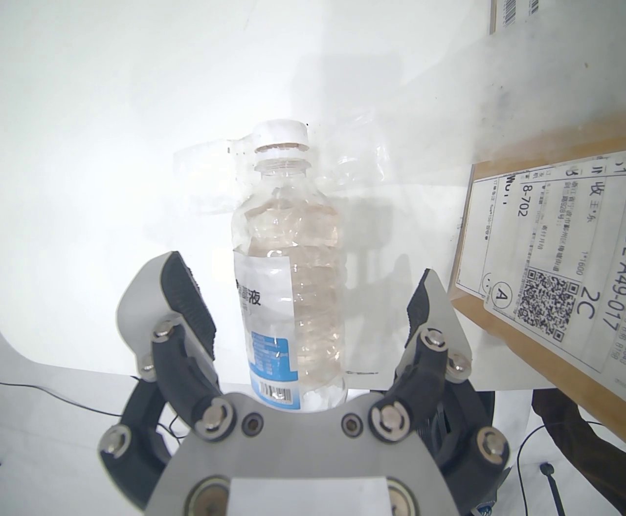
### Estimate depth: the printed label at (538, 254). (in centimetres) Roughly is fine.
~11 centimetres.

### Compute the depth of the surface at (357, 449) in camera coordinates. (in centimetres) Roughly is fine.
~5 centimetres.

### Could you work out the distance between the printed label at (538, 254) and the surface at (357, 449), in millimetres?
~124 millimetres.

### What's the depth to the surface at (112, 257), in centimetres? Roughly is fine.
~18 centimetres.

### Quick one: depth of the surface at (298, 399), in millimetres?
~131 millimetres.

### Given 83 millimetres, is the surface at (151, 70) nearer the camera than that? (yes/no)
No.

